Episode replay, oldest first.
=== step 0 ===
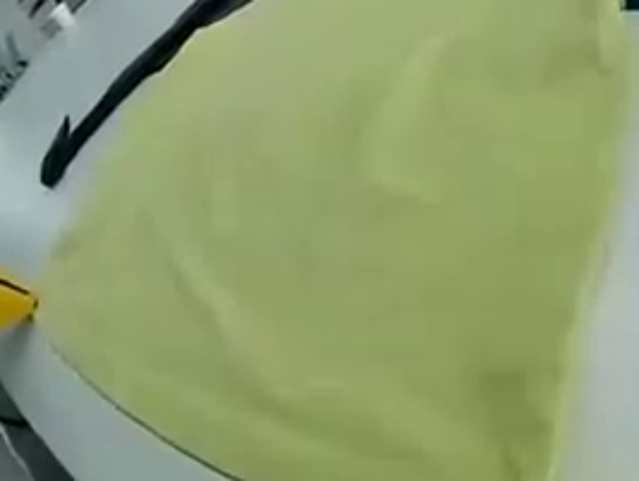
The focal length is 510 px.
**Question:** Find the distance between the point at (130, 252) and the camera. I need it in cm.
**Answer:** approx. 27.5 centimeters

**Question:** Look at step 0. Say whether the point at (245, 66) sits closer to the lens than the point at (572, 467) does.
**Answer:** no

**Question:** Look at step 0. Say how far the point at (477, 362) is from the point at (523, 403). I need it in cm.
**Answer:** approx. 1.8 centimeters

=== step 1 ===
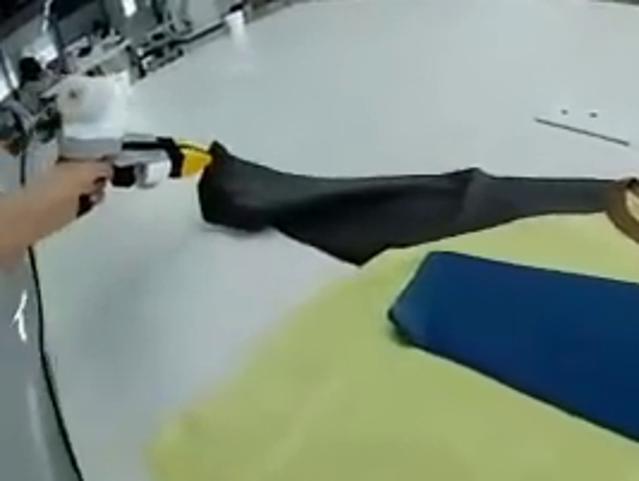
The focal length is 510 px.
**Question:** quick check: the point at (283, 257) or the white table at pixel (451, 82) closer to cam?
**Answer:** the point at (283, 257)

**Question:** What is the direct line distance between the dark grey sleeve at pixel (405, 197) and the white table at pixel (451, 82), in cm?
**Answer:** approx. 30.6 centimeters

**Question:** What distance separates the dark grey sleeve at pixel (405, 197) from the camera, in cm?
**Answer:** approx. 45.9 centimeters

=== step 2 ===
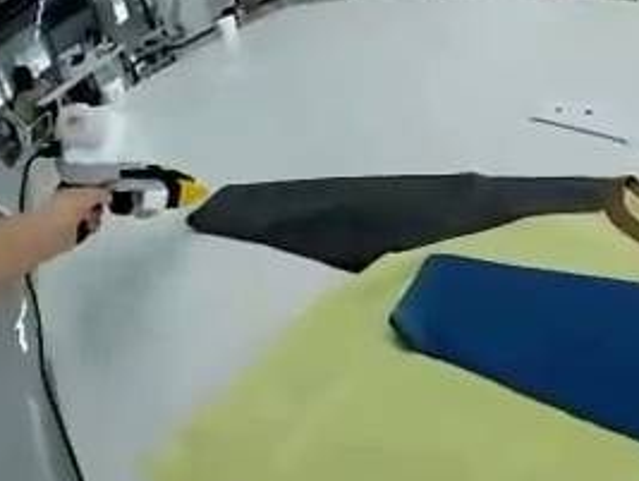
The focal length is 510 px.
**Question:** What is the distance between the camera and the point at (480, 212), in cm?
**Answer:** approx. 40.5 centimeters

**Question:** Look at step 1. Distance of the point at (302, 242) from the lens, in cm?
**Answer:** approx. 46.3 centimeters

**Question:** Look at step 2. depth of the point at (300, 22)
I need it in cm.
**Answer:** approx. 146.2 centimeters

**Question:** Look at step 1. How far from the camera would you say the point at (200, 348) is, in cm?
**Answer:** approx. 40.0 centimeters

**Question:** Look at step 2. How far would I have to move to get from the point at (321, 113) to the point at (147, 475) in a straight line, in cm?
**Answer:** approx. 53.9 centimeters

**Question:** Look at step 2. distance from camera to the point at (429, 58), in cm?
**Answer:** approx. 78.9 centimeters

